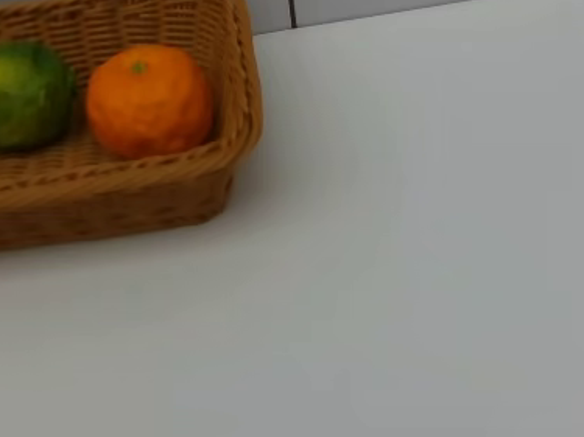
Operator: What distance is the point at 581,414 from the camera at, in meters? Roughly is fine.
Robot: 0.43
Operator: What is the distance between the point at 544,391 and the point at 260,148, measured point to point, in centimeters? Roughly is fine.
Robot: 25
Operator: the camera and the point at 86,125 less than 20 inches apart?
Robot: no
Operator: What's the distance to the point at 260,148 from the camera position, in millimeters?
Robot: 606
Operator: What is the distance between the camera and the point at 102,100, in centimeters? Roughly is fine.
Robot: 56
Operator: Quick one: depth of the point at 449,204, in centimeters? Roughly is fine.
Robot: 55
